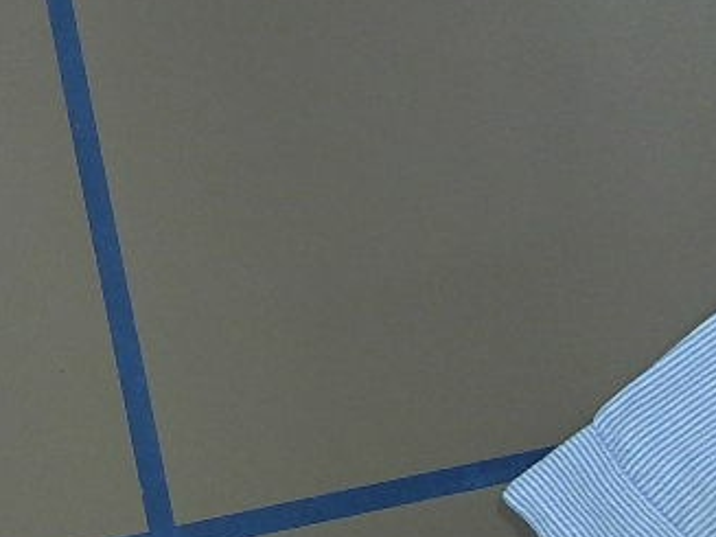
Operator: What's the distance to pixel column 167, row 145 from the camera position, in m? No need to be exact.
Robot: 0.40 m
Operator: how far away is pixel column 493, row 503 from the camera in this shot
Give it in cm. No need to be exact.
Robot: 38 cm
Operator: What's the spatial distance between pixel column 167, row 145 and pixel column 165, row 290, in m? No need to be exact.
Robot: 0.06 m
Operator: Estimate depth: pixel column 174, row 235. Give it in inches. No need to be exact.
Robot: 15 in
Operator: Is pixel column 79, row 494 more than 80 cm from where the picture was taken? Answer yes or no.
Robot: No
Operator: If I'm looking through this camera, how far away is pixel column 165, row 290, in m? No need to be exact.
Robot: 0.39 m
